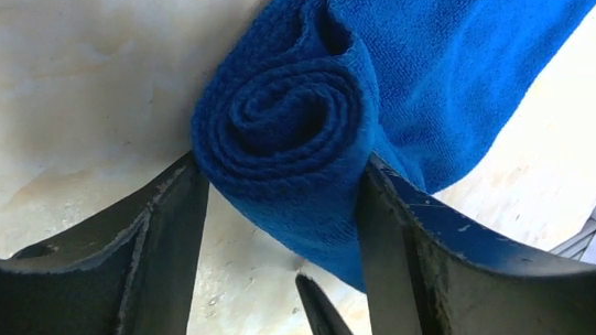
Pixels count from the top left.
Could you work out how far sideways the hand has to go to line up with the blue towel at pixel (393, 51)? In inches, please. Right 1.6 inches.
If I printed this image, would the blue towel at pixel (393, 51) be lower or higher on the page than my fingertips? Higher.
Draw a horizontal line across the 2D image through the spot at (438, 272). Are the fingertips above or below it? Above.
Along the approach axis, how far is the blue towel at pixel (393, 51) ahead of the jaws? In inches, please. 1.6 inches.
